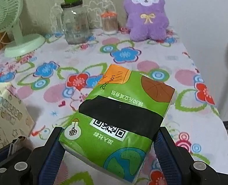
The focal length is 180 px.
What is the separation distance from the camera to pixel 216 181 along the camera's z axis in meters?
0.063

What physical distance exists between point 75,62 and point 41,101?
16.2 cm

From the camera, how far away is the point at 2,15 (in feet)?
1.422

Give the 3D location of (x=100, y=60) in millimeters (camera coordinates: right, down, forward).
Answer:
(-36, -82, 467)

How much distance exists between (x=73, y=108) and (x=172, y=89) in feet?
0.811

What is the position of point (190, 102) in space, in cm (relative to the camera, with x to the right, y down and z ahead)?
(14.5, 1.9, 31.8)

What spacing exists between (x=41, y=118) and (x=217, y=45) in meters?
0.736

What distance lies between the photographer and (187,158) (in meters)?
0.083

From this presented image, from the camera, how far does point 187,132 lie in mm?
267

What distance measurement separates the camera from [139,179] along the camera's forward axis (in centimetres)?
21.7

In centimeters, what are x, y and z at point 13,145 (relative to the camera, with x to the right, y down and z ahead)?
(-9.3, 5.0, 14.4)

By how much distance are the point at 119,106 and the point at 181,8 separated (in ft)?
2.099

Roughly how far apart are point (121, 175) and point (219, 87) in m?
0.912

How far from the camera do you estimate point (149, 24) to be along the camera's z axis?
0.510 m

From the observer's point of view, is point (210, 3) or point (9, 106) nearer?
point (9, 106)

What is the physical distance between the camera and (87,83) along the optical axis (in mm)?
396

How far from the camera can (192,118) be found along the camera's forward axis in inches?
11.36

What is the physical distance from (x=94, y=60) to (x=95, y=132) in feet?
1.268

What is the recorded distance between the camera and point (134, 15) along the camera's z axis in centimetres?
52.2

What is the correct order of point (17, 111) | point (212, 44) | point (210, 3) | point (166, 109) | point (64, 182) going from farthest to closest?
point (212, 44) → point (210, 3) → point (17, 111) → point (64, 182) → point (166, 109)

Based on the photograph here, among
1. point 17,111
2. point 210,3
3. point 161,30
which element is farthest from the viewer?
point 210,3

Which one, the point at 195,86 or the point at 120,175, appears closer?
the point at 120,175

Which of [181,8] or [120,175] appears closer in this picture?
[120,175]
